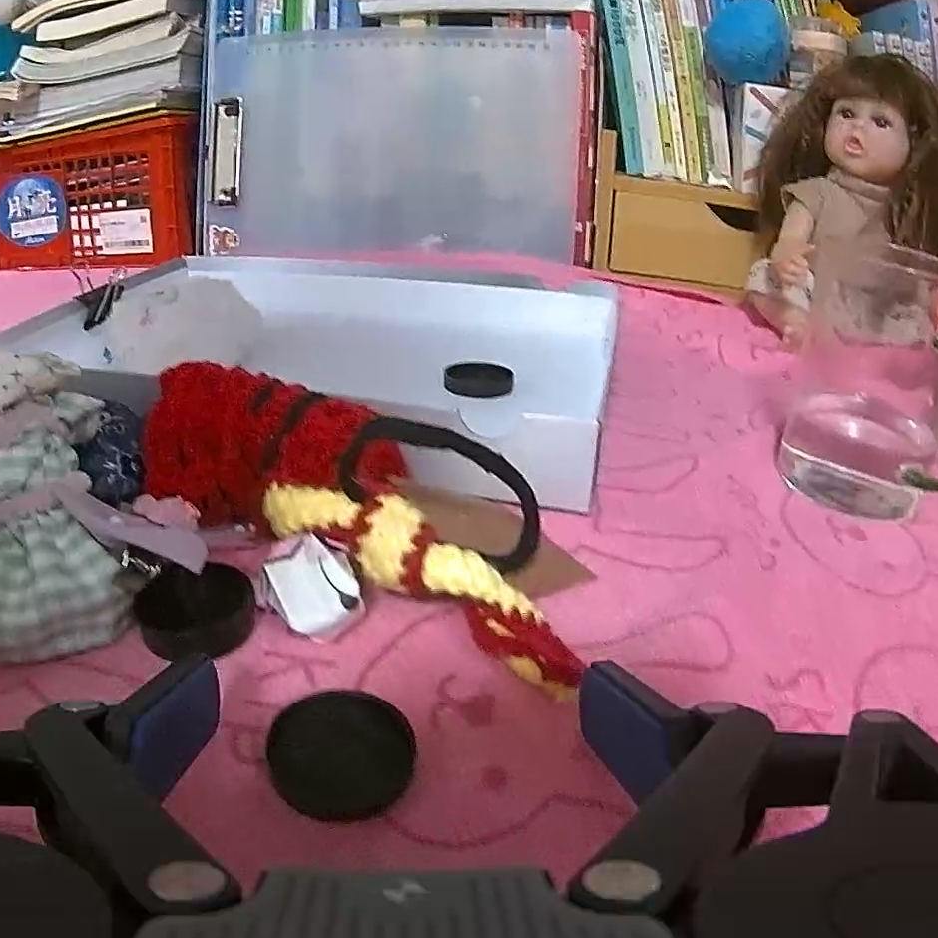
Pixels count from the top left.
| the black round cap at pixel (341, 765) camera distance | 15.6 centimeters |
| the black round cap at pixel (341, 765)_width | 3.4 centimeters |
